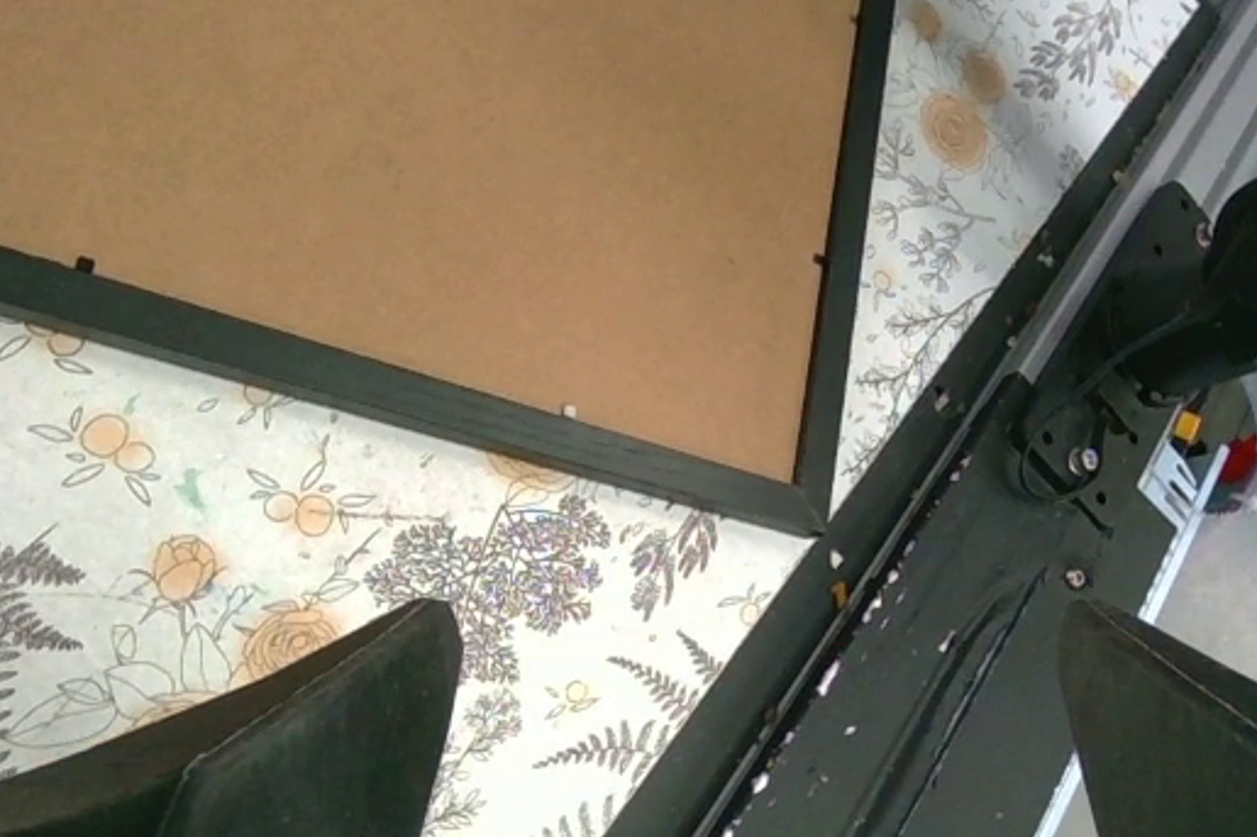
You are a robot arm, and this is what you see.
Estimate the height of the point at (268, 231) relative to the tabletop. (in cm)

Its height is 0.0 centimetres.

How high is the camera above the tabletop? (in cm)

The camera is at 35.1 centimetres.

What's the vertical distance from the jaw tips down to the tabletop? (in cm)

The drop is 21.9 centimetres.

